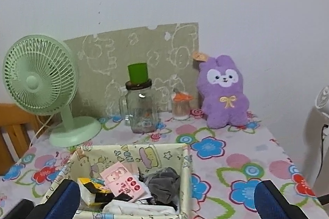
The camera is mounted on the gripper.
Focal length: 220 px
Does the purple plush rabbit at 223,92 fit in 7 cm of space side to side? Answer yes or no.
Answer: no
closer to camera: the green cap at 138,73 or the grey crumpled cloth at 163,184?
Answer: grey crumpled cloth
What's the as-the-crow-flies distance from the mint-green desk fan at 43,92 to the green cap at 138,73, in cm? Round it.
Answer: 25
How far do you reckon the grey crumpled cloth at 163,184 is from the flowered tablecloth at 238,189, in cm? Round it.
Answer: 16
